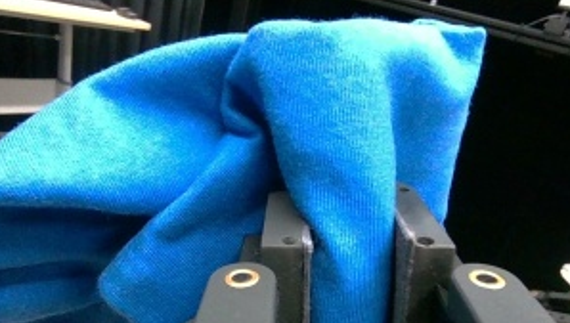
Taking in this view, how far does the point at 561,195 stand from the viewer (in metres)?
1.086

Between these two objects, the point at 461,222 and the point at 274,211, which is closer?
the point at 274,211

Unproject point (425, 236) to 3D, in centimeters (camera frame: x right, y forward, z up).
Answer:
(2.6, 7.5, -1.4)

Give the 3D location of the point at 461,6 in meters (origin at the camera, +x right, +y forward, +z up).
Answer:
(0.507, 1.187, 0.442)

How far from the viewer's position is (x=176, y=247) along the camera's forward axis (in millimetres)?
94

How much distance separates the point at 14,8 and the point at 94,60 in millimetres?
924

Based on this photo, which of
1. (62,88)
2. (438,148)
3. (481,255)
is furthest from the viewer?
(62,88)

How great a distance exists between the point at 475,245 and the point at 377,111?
1.314m

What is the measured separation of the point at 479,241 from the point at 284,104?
1.316 metres

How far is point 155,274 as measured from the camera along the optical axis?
0.094m

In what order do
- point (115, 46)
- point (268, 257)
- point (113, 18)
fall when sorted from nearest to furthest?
point (268, 257) → point (113, 18) → point (115, 46)

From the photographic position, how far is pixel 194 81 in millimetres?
98

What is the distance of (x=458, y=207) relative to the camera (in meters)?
1.253

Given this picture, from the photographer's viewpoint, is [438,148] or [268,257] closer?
[268,257]

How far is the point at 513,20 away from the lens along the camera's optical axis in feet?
3.658

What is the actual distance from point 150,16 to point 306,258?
8.552 feet

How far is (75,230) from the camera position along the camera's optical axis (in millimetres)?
100

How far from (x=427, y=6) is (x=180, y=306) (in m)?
1.252

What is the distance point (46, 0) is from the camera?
5.230 feet

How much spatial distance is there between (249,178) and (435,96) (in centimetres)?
4.4

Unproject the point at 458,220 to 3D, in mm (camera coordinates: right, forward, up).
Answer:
(538, 1258, -184)

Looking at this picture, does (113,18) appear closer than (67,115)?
No

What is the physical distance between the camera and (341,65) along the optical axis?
80 mm
